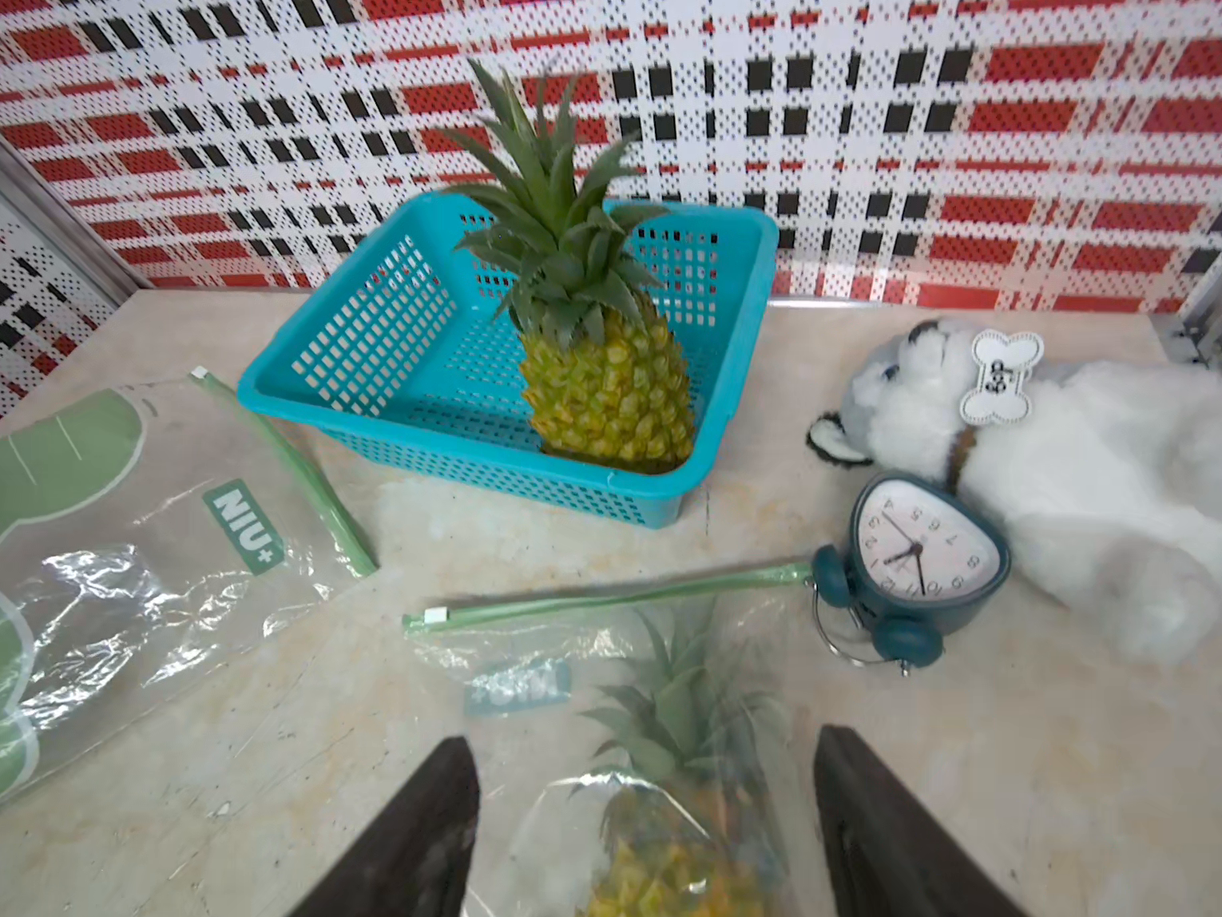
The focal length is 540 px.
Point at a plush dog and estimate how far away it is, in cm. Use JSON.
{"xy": [1144, 487], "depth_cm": 26.8}
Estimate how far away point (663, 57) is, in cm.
42.5
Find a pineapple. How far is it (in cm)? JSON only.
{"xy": [606, 374], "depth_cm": 31.0}
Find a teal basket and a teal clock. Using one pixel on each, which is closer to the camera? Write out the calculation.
Teal basket: pixel (393, 361), depth ≈ 50.2 cm
Teal clock: pixel (920, 570), depth ≈ 30.8 cm
Comparison: 30.8 < 50.2
Closer to the camera: teal clock
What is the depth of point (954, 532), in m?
0.313
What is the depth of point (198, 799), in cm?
33.4
